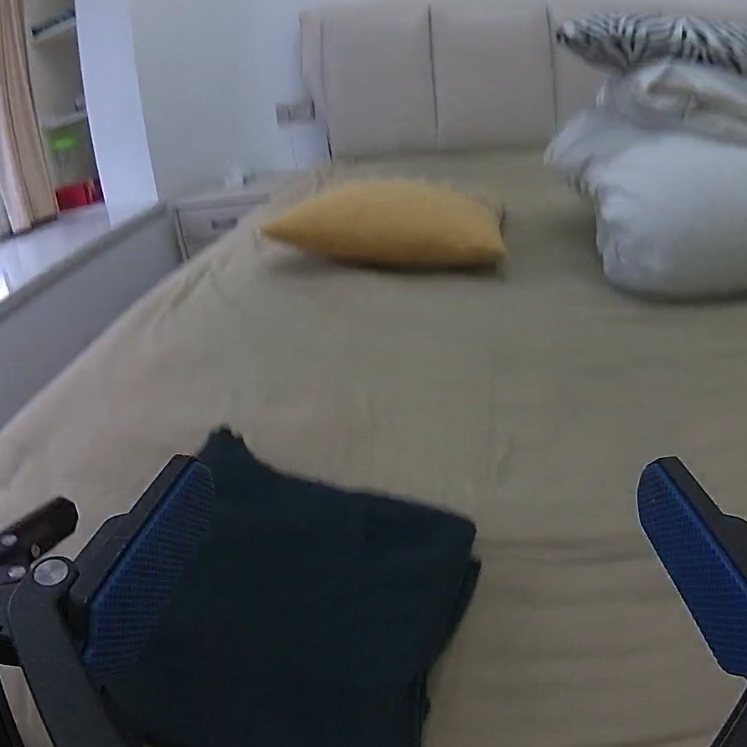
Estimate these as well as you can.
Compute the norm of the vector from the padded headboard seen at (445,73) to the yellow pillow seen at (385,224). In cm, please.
approx 115.9cm
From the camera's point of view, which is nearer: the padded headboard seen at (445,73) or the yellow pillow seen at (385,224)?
Should be the yellow pillow.
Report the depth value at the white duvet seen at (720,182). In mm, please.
It's roughly 653mm from the lens.
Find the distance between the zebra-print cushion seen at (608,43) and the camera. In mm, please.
That's 800mm.
